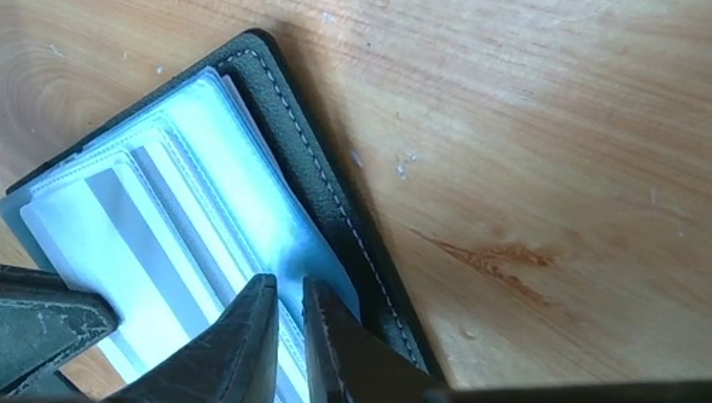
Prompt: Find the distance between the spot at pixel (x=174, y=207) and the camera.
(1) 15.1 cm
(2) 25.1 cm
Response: 1

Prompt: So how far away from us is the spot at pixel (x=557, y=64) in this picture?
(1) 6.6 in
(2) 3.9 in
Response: 2

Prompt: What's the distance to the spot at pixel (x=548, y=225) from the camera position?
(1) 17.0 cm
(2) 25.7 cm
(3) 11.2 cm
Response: 3

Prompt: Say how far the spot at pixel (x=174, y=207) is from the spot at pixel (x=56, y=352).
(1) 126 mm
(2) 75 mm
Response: 2

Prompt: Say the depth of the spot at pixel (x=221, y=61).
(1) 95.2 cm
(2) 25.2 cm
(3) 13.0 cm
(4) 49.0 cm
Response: 3

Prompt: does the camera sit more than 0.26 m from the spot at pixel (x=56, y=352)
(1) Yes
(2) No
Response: 2

